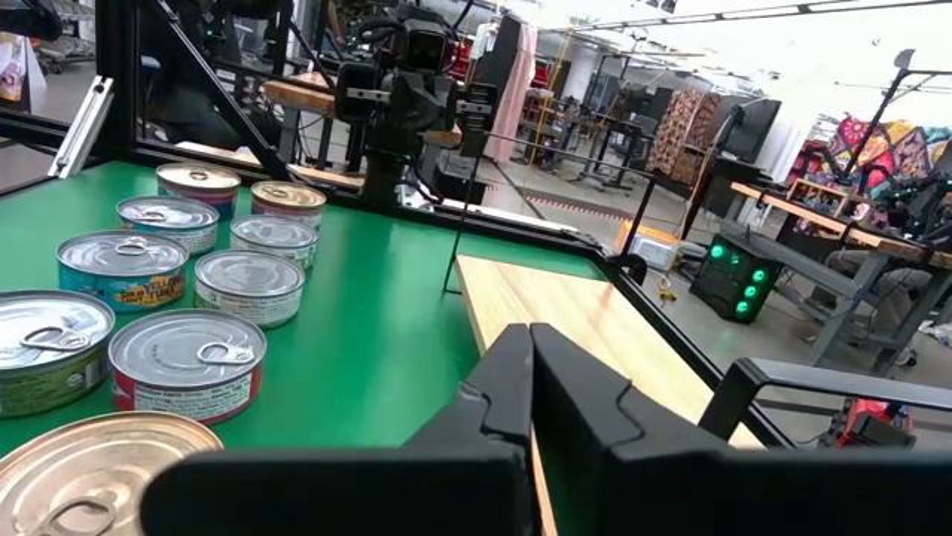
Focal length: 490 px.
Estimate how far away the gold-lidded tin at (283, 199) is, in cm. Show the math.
Actual size ≈ 8.3 cm
Edge pixels: (252, 192), (323, 210)
Size in the image = √((323 - 252)² + (210 - 192)²) = 73 px
Distance from the camera = focal length × actual size / size in the image = 490 × 8.3 / 73 = 55.7 cm
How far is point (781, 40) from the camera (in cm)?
399.0
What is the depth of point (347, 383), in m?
0.352
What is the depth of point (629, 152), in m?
4.302
